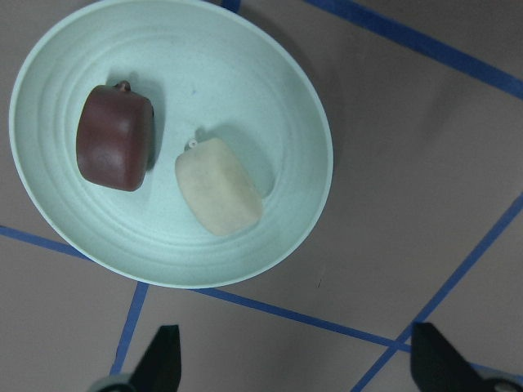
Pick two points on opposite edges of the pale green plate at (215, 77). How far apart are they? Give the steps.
Actual span ≈ 19.3 cm
Opposite edges: (11, 143), (331, 143)
Span in the image = 331 - 11 = 320 px
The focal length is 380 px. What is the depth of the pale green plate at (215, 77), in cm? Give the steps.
Depth = focal length · actual span / span in the image = 380 · 19.3 / 320 = 22.9 cm
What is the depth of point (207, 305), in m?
0.334
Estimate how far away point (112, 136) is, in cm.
21.2
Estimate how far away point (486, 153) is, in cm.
25.6
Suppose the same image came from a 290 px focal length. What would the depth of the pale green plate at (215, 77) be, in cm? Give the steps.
Depth = focal length · actual span / span in the image = 290 · 19.3 / 320 = 17.5 cm
